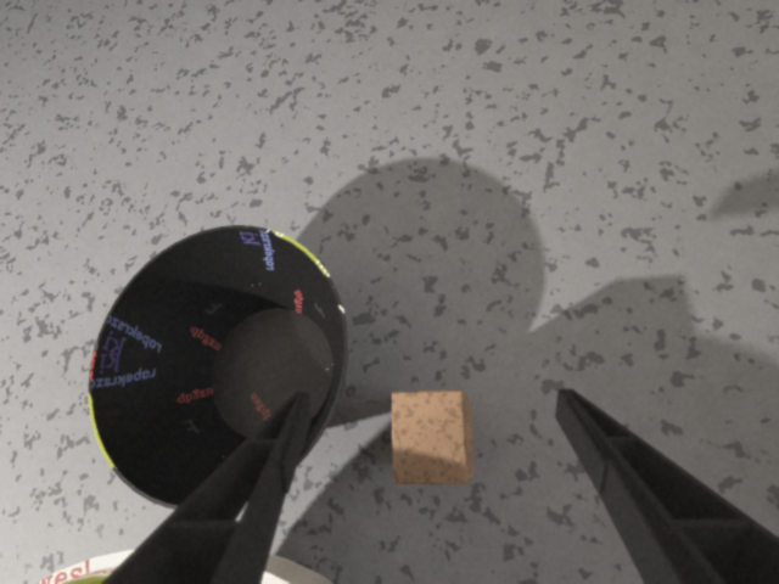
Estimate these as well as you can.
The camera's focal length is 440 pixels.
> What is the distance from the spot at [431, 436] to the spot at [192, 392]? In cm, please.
15.6
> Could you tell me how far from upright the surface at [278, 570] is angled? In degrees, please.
5
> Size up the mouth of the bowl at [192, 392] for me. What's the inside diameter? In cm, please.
12.9
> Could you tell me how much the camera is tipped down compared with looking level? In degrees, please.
69
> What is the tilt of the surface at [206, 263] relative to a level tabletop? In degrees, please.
68
